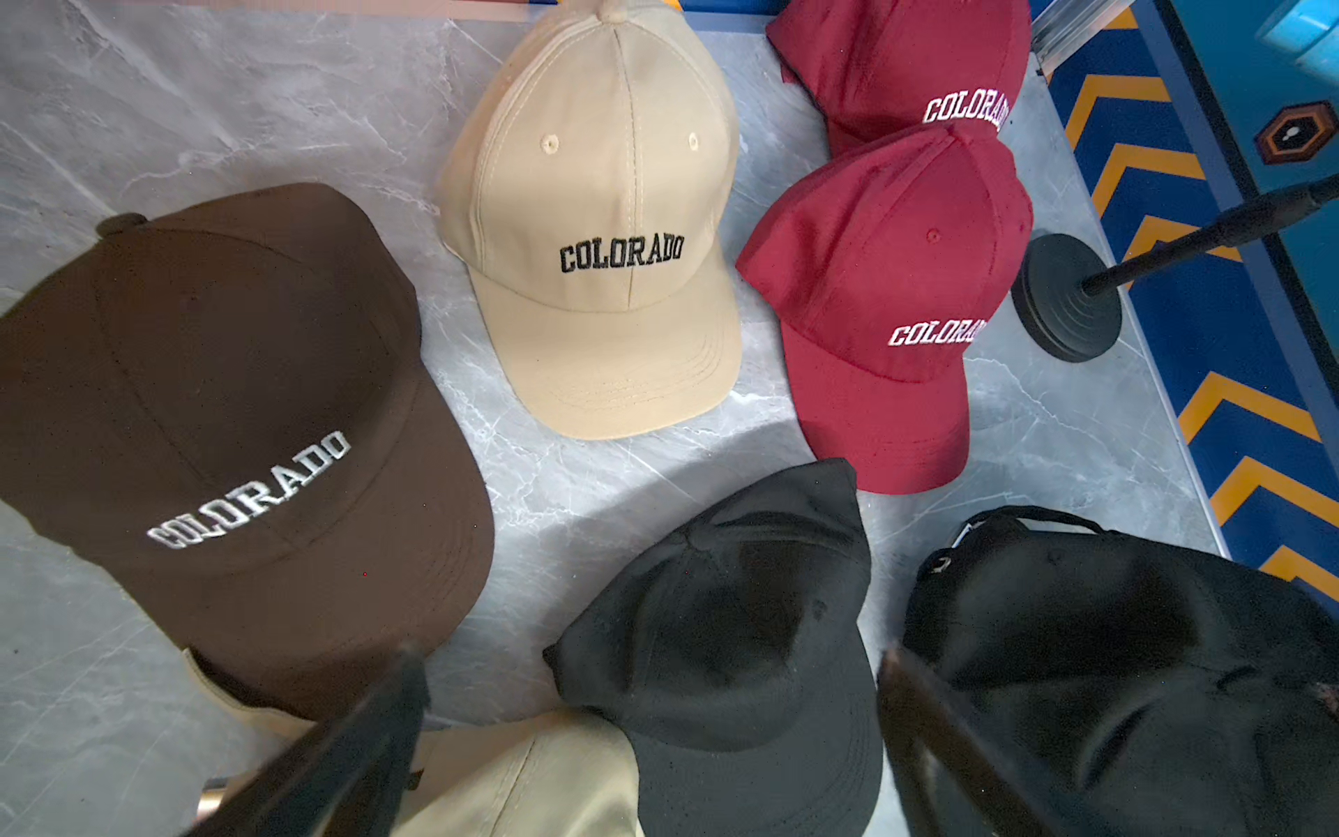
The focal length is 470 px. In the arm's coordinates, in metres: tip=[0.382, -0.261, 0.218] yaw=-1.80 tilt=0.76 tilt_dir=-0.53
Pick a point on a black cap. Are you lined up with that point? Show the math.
Black cap: at (713, 652)
Going straight down, the gripper lands at: (564, 585)
Offset right in the image ≈ 0.065 m
Offset up in the image ≈ -0.024 m
Image right, in the arm's axes = (cos(yaw), sin(yaw)) = (cos(-1.80), sin(-1.80)) = (-0.227, -0.974)
Image up, in the arm's axes = (-sin(yaw), cos(yaw)) = (0.974, -0.227)
Move = offset right * image right + offset up * image up = 0.065 * (-0.227, -0.974) + (-0.024) * (0.974, -0.227) = (-0.038, -0.058) m
Target = tip + move = (0.382, -0.261) + (-0.038, -0.058) = (0.344, -0.319) m
Length of the move = sqrt((-0.038)^2 + (-0.058)^2) = 0.069 m
Lined up (within 0.02 m)? 0.069 >= 0.02, so no
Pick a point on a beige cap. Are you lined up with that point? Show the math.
Beige cap: at (583, 190)
Going straight down, the gripper lands at: (564, 585)
Offset right in the image ≈ -0.007 m, after correcting for the viewing angle (in raw pixels, the point is right of the landing spot)
Offset up in the image ≈ 0.191 m
Image right, in the arm's axes = (cos(yaw), sin(yaw)) = (cos(-1.80), sin(-1.80)) = (-0.227, -0.974)
Image up, in the arm's axes = (-sin(yaw), cos(yaw)) = (0.974, -0.227)
Move = offset right * image right + offset up * image up = -0.007 * (-0.227, -0.974) + 0.191 * (0.974, -0.227) = (0.188, -0.037) m
Target = tip + move = (0.382, -0.261) + (0.188, -0.037) = (0.570, -0.298) m
Length of the move = sqrt(0.188^2 + (-0.037)^2) = 0.192 m
Lined up (within 0.02 m)? 0.192 >= 0.02, so no
